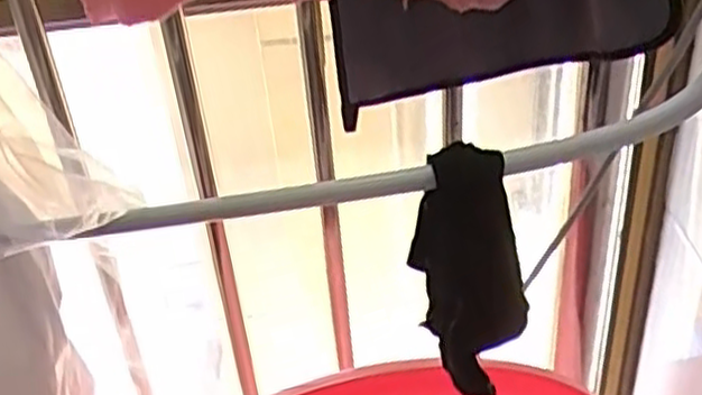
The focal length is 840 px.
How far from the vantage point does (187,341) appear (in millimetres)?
845

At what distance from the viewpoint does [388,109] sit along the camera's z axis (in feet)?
2.35

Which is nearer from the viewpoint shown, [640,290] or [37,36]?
[37,36]

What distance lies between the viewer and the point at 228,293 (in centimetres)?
78.3

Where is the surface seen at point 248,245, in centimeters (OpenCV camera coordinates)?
(-9.1, 4.2, 74.1)

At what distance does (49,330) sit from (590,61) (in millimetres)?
476

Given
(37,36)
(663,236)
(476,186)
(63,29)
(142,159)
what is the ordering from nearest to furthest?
(476,186)
(37,36)
(63,29)
(663,236)
(142,159)

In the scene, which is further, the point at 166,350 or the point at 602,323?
the point at 602,323

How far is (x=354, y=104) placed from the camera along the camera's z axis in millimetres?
704

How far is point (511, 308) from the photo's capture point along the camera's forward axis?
1.978 feet

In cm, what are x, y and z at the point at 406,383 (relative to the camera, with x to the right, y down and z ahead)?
(5.0, 16.7, 75.5)

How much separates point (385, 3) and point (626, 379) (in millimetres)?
614

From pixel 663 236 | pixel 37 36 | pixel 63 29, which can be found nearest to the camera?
pixel 37 36

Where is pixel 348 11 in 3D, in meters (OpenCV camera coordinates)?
(-0.002, -0.143, 0.642)

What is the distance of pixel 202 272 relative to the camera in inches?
29.19

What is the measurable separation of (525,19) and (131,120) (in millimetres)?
489

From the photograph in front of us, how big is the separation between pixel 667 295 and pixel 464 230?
458 mm

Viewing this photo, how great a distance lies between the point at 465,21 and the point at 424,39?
3.6 cm

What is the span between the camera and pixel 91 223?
0.57 m

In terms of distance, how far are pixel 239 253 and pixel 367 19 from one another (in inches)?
9.46

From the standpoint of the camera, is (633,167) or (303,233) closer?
(303,233)

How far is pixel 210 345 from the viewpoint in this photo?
851 millimetres

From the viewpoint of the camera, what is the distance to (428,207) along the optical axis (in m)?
0.59
